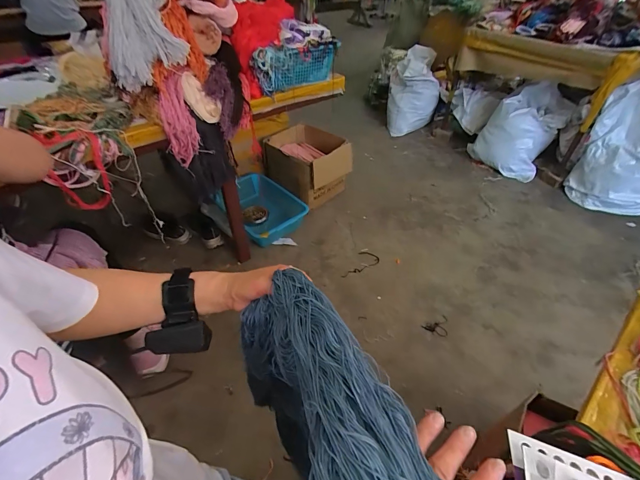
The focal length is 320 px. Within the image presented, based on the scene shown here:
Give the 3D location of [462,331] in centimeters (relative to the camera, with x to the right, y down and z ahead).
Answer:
(51.1, 32.7, 113.6)

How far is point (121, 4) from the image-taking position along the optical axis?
0.745m

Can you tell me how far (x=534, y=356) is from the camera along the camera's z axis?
1.104m

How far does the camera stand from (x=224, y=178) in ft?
3.576

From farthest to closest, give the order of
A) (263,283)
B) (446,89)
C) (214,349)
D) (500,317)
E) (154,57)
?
(446,89)
(500,317)
(214,349)
(154,57)
(263,283)

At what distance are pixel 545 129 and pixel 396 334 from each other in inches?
58.88

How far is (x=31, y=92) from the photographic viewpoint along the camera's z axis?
1.149 meters

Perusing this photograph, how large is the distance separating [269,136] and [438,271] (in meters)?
1.058

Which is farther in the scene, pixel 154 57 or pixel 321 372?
pixel 154 57

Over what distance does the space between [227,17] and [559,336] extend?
151.8 centimetres

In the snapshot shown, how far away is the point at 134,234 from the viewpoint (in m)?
1.529

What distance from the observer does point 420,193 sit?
1.762 meters

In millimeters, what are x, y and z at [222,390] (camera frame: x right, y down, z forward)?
(-305, 473, 994)

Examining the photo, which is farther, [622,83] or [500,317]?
[622,83]

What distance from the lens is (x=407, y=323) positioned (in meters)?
1.172

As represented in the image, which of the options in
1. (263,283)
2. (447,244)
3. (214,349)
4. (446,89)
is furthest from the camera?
(446,89)

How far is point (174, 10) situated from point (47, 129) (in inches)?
16.87

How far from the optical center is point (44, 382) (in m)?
0.166

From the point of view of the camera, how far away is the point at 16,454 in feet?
0.475

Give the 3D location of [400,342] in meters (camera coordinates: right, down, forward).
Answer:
(0.288, 0.366, 1.132)

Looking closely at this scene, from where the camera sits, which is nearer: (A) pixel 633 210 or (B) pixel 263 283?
(B) pixel 263 283

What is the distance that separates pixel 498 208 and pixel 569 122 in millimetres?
636

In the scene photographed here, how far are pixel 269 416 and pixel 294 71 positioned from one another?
3.578 feet
